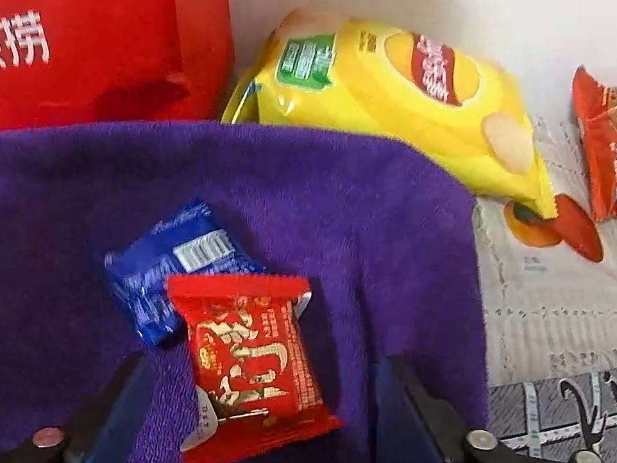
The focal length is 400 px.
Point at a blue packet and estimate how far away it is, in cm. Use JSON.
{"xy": [191, 241], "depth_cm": 16.3}
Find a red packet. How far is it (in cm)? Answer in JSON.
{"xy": [258, 398], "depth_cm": 12.1}
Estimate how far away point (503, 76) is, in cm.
20.0
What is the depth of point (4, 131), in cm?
18.3
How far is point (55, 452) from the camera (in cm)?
6.6
